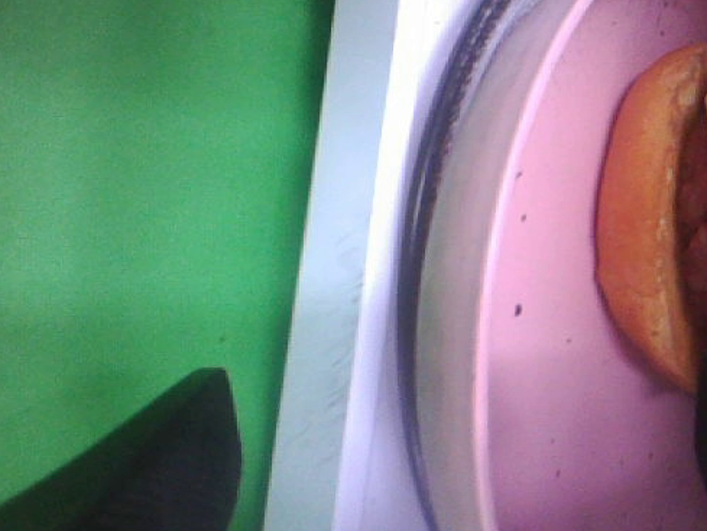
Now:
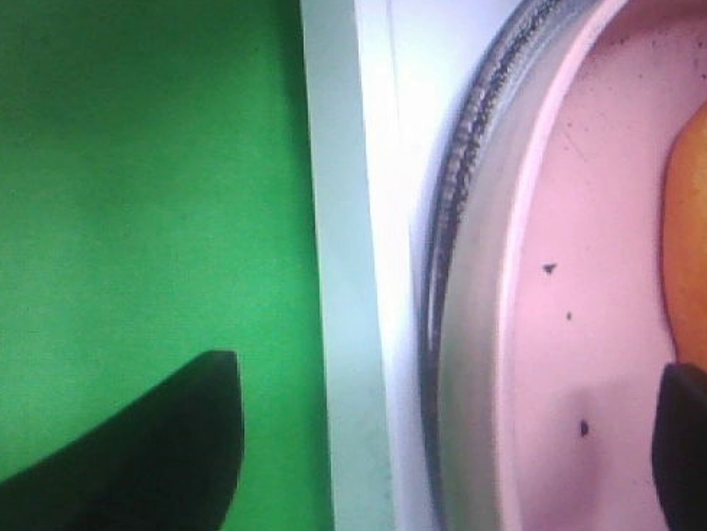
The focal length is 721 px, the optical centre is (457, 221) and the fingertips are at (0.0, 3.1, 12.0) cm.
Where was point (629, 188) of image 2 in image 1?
[592, 121]
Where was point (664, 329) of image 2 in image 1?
[590, 241]
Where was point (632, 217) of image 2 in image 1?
[588, 145]
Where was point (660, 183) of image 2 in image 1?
[611, 119]
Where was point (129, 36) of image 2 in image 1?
out of view
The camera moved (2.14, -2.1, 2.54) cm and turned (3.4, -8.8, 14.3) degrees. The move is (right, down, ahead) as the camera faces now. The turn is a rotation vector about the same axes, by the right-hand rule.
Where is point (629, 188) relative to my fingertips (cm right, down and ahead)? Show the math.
Match in image 1: (592, 121)
Lens distortion: small
Without the rotation = (592, 121) rotated by (-3.4, 8.8, -14.3) degrees = (683, 116)
Shift in y = 116 - 188 = -72 px
Pixels from centre = 116 - 221 = -105 px
Depth = (focal length × move down - pixels from centre × move ahead) / shift = (721 × (-2.1) - (-105) × 2.54) / (-72) = (-1514.1 - (-266.7)) / (-72) = -1247.4 / (-72) = 17.3 cm
Right of the camera = (x - centre x) × depth / focal length = (629 - 457) × 17.3 / 721 = 4.1 cm
Down from the camera = (y - centre y) × depth / focal length = (188 - 221) × 17.3 / 721 = -0.8 cm
From the fingertips = (right, down, depth) - fingertips = (4.1, -0.8, 17.3) - (0.0, 3.1, 12.0) = (4.1, -3.9, 5.3) cm
Would closing now pinch that exact spot? no
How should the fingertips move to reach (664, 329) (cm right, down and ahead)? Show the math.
Match in image 1: (590, 241)
Lens distortion: small
Without the rotation = (590, 241) rotated by (-3.4, 8.8, -14.3) degrees = (714, 236)
Shift in y = 236 - 329 = -93 px
Pixels from centre = 236 - 221 = 15 px
Depth = (focal length × move down - pixels from centre × move ahead) / shift = (721 × (-2.1) - 15 × 2.54) / (-93) = (-1514.1 - 38.1) / (-93) = -1552.2 / (-93) = 16.7 cm
Right of the camera = (x - centre x) × depth / focal length = (664 - 457) × 16.7 / 721 = 4.8 cm
Down from the camera = (y - centre y) × depth / focal length = (329 - 221) × 16.7 / 721 = 2.5 cm
From the fingertips = (right, down, depth) - fingertips = (4.8, 2.5, 16.7) - (0.0, 3.1, 12.0) = (4.8, -0.6, 4.7) cm
Would closing now pinch that exact spot? no
